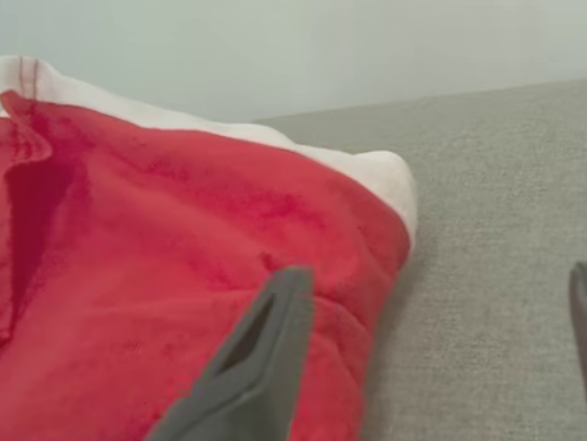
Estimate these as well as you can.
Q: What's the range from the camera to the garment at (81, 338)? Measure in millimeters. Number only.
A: 189
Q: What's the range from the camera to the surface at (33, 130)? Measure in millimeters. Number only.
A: 249
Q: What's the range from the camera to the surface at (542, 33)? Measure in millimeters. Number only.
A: 501
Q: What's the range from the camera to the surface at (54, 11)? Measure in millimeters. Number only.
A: 685
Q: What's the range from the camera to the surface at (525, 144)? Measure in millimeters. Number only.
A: 304
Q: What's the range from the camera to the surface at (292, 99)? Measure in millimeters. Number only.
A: 629
